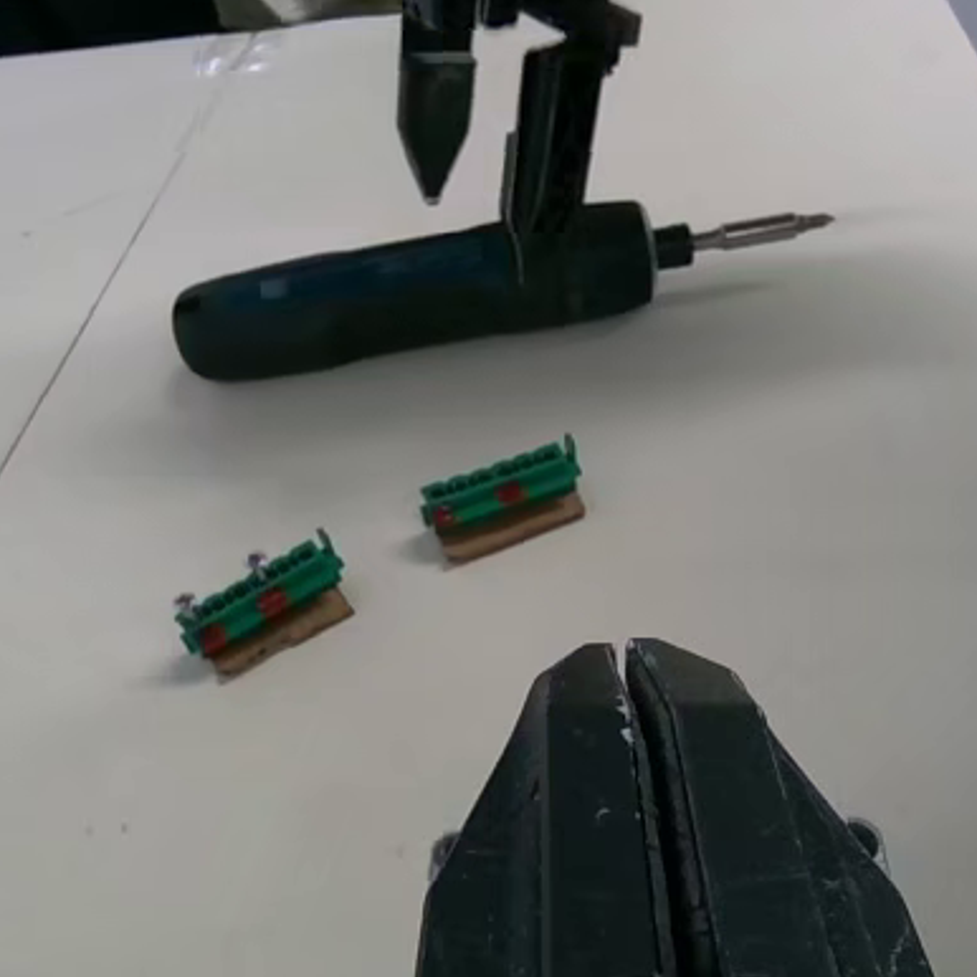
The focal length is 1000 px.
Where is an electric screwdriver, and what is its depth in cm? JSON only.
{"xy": [317, 312], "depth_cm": 32.8}
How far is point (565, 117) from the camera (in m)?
0.286
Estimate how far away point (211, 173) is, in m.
0.471
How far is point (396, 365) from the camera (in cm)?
34.0
